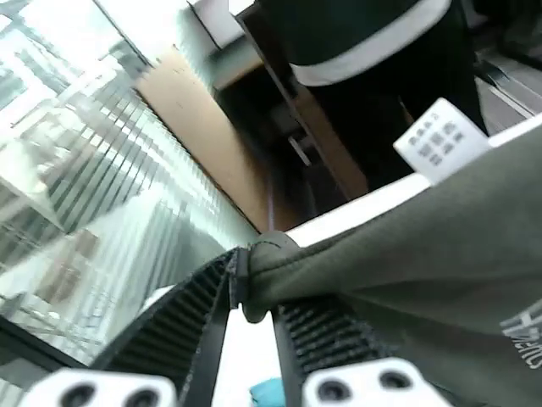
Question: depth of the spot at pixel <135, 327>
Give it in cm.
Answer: 9.1 centimetres

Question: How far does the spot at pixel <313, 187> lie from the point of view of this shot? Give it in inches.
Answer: 85.6 inches

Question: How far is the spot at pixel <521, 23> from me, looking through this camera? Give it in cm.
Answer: 164.6 centimetres

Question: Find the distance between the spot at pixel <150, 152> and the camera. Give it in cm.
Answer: 132.4 centimetres

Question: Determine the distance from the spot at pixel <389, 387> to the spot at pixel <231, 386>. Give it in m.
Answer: 0.487 metres

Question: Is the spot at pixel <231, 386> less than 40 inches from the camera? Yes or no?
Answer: yes

